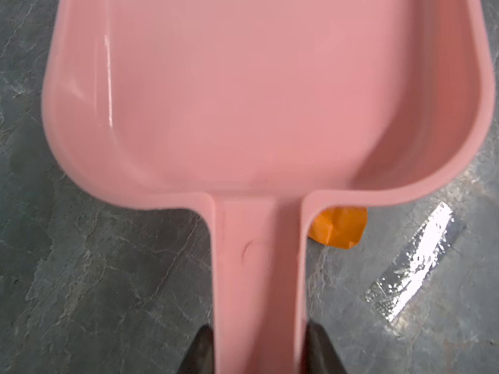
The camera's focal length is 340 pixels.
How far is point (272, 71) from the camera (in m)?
0.132
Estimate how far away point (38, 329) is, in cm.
17.5
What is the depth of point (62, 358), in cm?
17.2
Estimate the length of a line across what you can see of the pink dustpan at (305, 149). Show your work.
Physical size ≈ 12.1 cm
Edges: (58, 162), (483, 141)
Size in the image = √((483 − 58)² + (162 − 141)²) = 426 px
